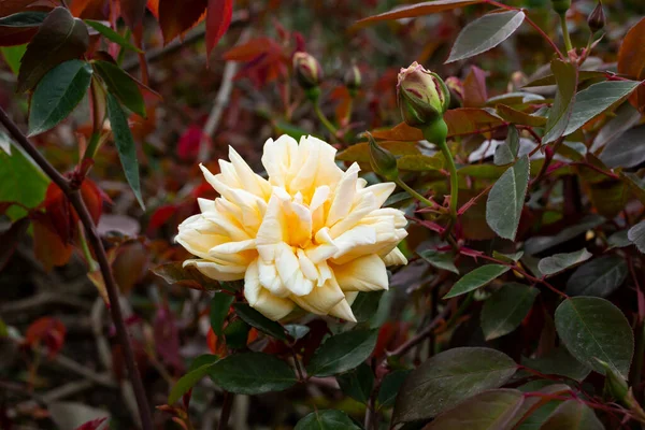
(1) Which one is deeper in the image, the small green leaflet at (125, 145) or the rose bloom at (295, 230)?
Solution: the small green leaflet
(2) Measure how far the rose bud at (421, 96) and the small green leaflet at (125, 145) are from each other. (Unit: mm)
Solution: 149mm
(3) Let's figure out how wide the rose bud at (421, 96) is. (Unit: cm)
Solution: 2.0cm
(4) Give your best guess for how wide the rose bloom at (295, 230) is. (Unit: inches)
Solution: 3.3in
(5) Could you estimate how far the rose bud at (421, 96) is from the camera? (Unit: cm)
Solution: 38.8cm
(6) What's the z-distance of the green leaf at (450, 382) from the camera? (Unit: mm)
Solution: 387mm
